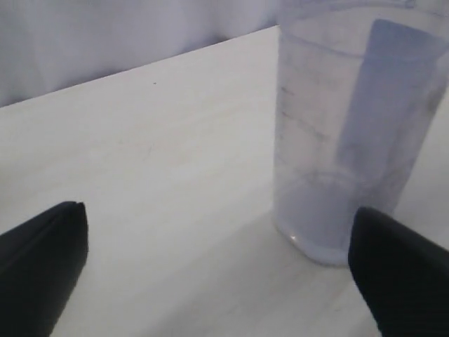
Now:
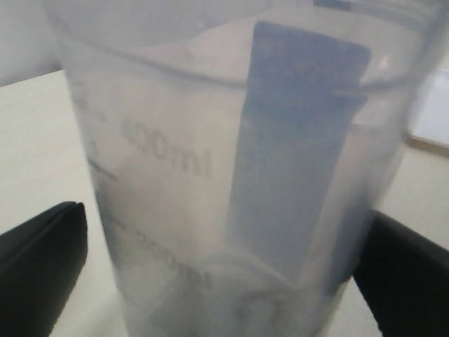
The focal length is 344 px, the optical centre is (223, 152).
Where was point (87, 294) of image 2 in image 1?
[243, 183]
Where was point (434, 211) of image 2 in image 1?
out of view
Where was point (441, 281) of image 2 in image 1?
on the gripper
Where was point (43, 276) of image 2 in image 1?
on the gripper
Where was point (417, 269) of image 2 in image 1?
on the gripper
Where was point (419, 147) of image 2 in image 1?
out of view
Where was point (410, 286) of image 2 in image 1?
on the gripper
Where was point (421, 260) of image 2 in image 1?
on the gripper
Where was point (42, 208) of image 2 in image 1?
[214, 135]
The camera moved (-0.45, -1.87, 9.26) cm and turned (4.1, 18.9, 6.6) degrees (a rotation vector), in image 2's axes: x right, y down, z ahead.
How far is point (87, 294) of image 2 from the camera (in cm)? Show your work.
In image 1: (243, 183)
Lens distortion: small
Corrected for the turn = (243, 183) rotated by (-4.1, -18.9, -6.6) degrees = (132, 214)
Disparity in y = 214 − 294 = -80 px
Pixels from centre = 214 − 152 = 62 px
Depth = (focal length × move down − pixels from centre × move ahead) ÷ disparity = (344 × (-1.87) − 62 × 9.26) ÷ (-80) = (-643.28 − 574.12) ÷ (-80) = -1217.4 ÷ (-80) = 15.2 cm
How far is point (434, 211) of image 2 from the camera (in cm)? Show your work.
In image 1: out of view, so can't triangulate
Estimated depth ≈ 20.7 cm
